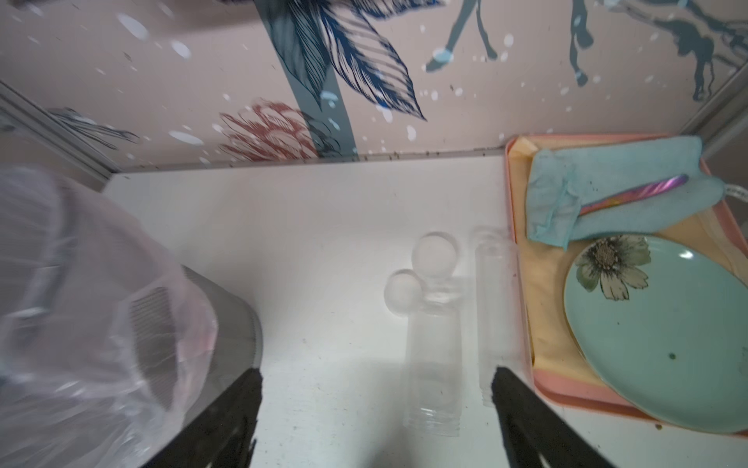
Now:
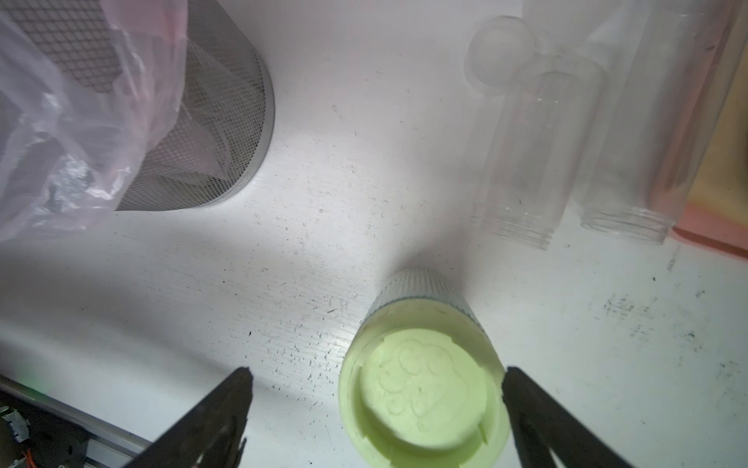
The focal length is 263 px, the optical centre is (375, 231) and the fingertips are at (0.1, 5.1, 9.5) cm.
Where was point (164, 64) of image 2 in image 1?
[199, 366]
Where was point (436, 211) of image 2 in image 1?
[383, 412]
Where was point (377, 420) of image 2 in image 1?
out of view
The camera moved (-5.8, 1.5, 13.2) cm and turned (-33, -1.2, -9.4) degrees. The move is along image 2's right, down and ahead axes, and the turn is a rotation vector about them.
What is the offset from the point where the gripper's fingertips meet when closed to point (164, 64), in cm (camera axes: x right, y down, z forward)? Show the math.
In image 1: (199, 366)
Lens distortion: small, but non-square pixels can throw off triangulation
Depth: about 12.8 cm
Right of the camera: about -10.3 cm
Down from the camera: about -7.6 cm
Offset = (right, down, depth) - fingertips = (-10.3, -7.6, 12.8) - (0.1, 5.1, 9.5) = (-10.4, -12.7, 3.3) cm
Between the fingers? no
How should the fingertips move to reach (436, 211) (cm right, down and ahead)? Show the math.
In image 1: (383, 412)
Lens distortion: small
Without the rotation = (383, 412) rotated by (33, 1.2, 9.4) degrees = (374, 238)
Shift in x = 374 - 436 = -62 px
Pixels from centre = 374 - 375 = -1 px
Depth = (focal length * move right - pixels from centre * move ahead) / shift = (263 * (-5.8) - (-1) * 13.2) / (-62) = (-1525.4 - (-13.2)) / (-62) = -1512.2 / (-62) = 24.4 cm
Right of the camera: about 5.7 cm
Down from the camera: about -1.7 cm
Offset = (right, down, depth) - fingertips = (5.7, -1.7, 24.4) - (0.1, 5.1, 9.5) = (5.6, -6.8, 14.9) cm
Between the fingers? no
